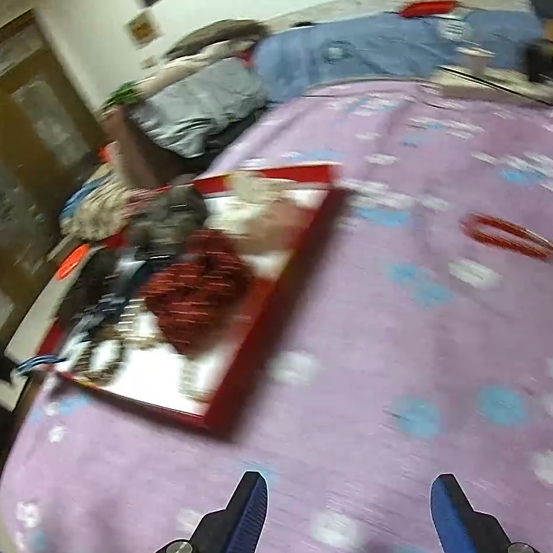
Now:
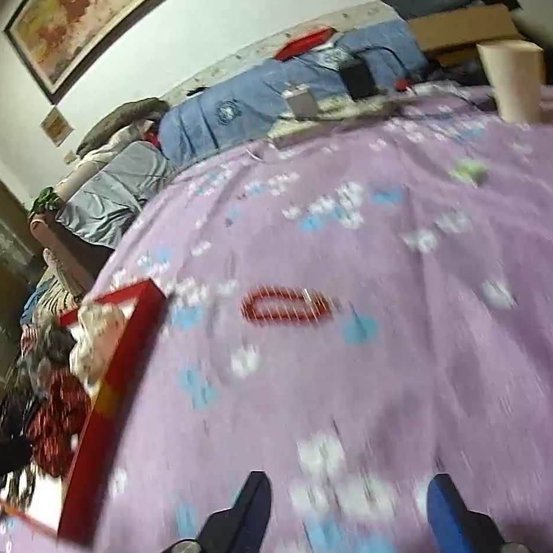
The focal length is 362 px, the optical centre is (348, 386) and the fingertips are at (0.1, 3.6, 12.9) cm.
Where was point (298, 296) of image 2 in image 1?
[523, 233]
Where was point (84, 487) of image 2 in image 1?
[241, 365]
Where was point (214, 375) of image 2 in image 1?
[438, 277]
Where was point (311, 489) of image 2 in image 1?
out of view
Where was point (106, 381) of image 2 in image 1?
[294, 251]
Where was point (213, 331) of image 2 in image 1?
[425, 238]
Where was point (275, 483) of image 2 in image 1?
[531, 393]
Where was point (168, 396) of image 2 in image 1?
[376, 286]
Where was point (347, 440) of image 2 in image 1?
out of view
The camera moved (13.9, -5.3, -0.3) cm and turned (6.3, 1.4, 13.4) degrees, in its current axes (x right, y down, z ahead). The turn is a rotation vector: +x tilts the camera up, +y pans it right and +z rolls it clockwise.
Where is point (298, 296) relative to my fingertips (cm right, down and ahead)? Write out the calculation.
Same point in image 1: (523, 233)
Lens distortion: too large to triangulate
Depth by eye ≈ 26.1 cm
Right of the camera ≈ -3.7 cm
Down from the camera ≈ -6.7 cm
Offset = (right, down, depth) - fingertips = (-3.7, -6.7, 26.1) - (0.1, 3.6, 12.9) = (-3.8, -10.3, 13.2) cm
Is that point where the fingertips would close? no
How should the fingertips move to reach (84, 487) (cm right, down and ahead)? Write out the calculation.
Same point in image 1: (241, 365)
Lens distortion: too large to triangulate
Depth by eye ≈ 22.5 cm
Right of the camera ≈ -21.2 cm
Down from the camera ≈ 8.1 cm
Offset = (right, down, depth) - fingertips = (-21.2, 8.1, 22.5) - (0.1, 3.6, 12.9) = (-21.3, 4.5, 9.6) cm
Is that point where the fingertips would close? no
